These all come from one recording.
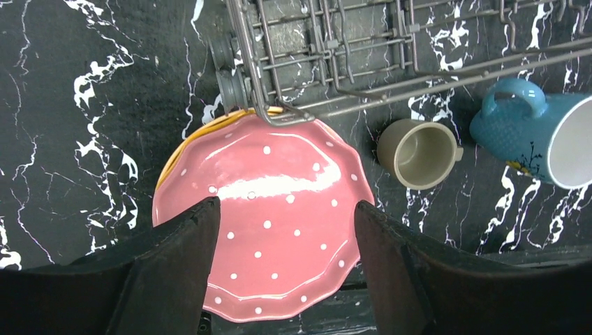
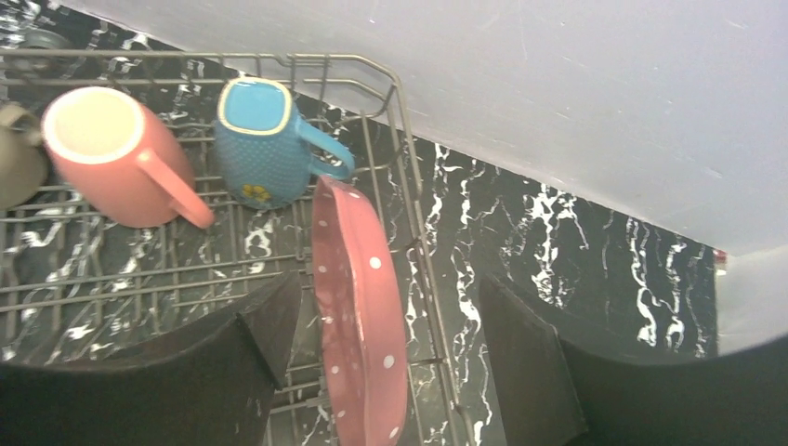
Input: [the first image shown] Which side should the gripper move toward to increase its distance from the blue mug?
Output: left
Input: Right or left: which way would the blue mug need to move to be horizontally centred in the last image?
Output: right
